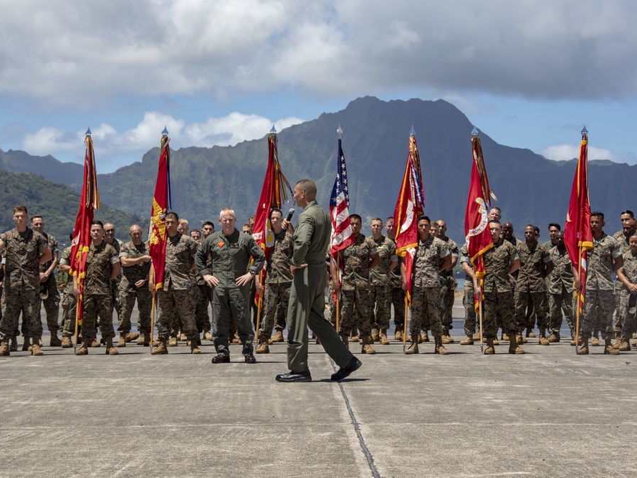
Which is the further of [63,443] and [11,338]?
[11,338]

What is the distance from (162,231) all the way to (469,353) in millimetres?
5312

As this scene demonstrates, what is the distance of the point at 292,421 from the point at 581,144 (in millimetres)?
9165

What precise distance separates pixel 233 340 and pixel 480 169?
5.54m

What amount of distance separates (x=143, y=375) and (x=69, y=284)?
6.91 m

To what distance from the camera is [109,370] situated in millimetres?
11396

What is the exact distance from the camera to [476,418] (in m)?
7.54

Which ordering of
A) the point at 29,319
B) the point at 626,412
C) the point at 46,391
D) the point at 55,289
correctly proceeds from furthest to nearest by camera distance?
the point at 55,289 > the point at 29,319 > the point at 46,391 > the point at 626,412

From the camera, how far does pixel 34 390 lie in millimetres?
9373

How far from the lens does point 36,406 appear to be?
8.28 meters

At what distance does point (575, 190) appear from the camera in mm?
14507

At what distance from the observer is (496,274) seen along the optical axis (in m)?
14.2

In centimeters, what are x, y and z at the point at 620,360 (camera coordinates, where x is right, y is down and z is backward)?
(436, 176, -1281)

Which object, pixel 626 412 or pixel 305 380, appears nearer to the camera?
pixel 626 412

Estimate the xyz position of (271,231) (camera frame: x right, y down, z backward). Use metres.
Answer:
(-0.81, -0.12, -15.46)

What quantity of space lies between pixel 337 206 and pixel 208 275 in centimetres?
328

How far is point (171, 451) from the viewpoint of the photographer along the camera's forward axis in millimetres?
6190

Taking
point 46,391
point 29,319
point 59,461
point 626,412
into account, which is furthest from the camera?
point 29,319

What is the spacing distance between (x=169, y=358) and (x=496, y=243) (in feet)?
18.3

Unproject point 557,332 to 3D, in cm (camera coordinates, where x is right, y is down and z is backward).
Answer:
(477, 187, -1772)

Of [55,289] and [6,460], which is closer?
[6,460]

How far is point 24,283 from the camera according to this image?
13618mm

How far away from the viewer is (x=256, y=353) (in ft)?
46.7
